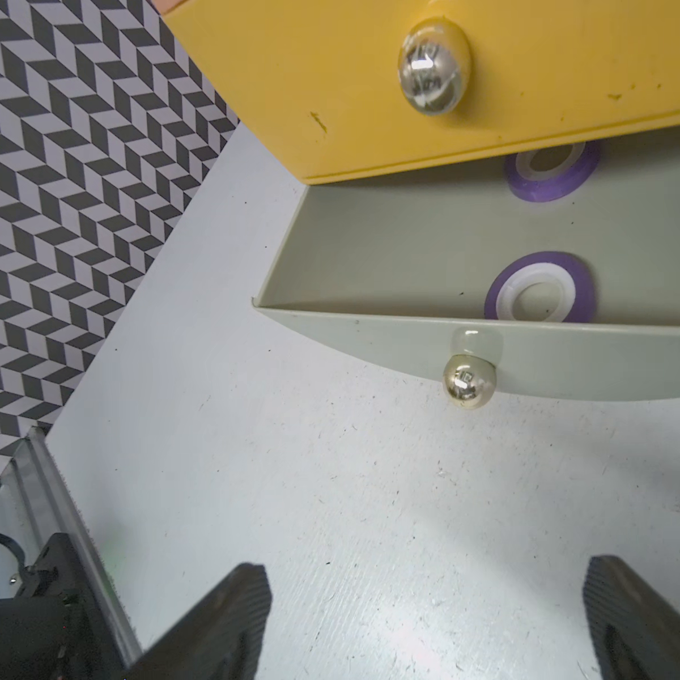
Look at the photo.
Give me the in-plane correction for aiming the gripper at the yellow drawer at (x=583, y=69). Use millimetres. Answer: 46 mm to the right; 106 mm up
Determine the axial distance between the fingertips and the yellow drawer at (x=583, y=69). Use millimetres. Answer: 63 mm
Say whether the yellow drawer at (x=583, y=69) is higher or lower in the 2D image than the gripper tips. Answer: higher
